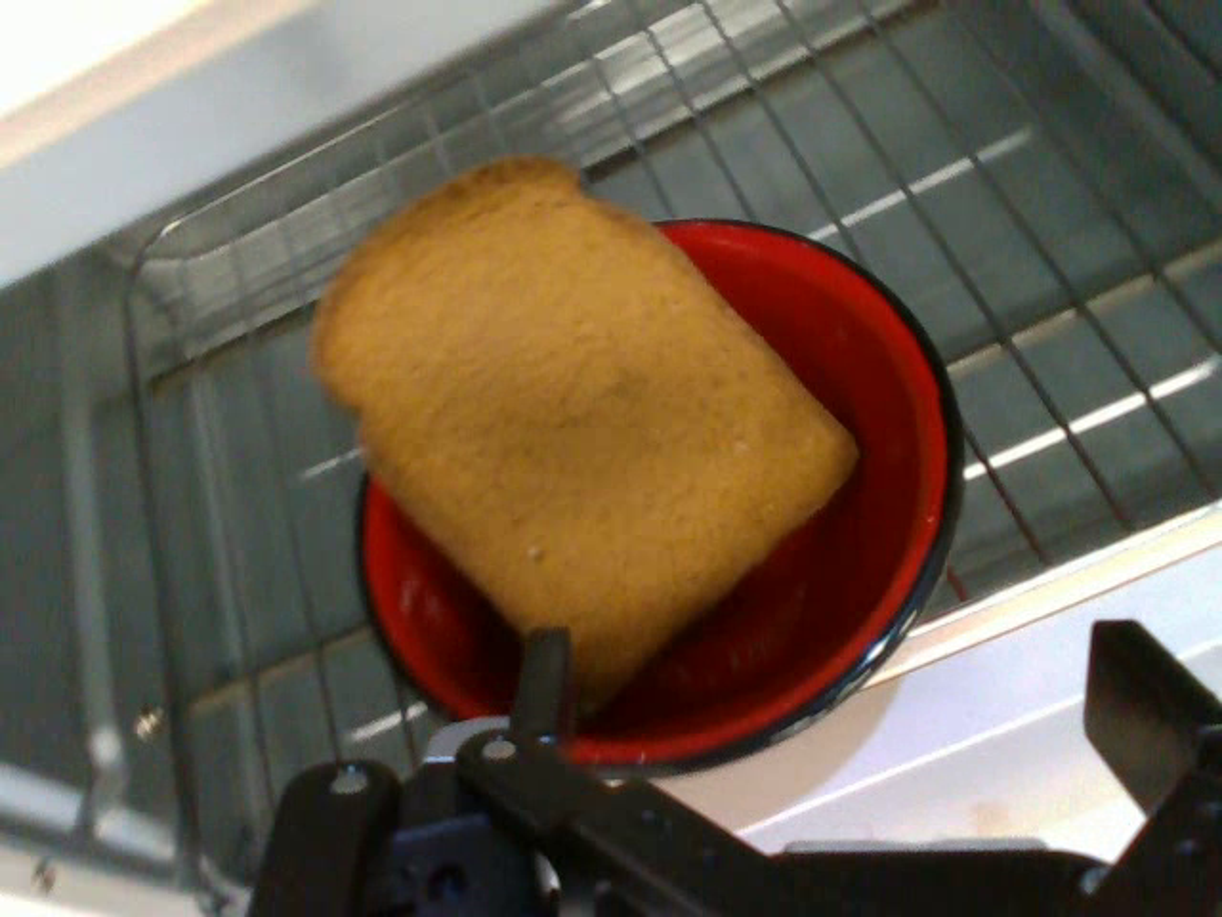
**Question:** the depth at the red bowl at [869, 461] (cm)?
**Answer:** 31 cm.

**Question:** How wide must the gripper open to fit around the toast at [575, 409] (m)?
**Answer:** 0.13 m.

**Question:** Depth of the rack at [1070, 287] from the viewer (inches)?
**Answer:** 14 in.

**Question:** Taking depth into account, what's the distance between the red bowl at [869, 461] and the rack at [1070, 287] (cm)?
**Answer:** 11 cm.

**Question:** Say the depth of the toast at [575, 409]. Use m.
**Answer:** 0.31 m.

